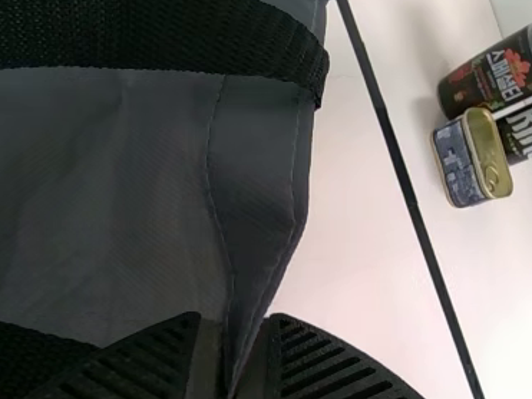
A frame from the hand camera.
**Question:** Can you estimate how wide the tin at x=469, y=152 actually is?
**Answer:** Roughly 6.8 centimeters.

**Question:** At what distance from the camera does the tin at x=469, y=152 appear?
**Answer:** Its depth is about 58.2 centimeters.

